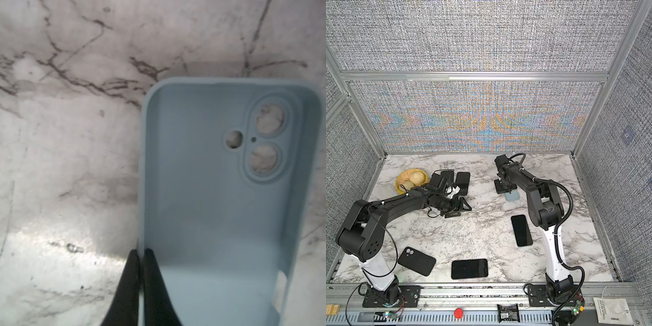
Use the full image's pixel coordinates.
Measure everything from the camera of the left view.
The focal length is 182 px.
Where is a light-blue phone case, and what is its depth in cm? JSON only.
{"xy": [213, 203], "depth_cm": 9.3}
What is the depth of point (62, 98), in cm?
8.4
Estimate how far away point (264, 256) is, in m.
0.098
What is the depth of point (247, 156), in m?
0.088
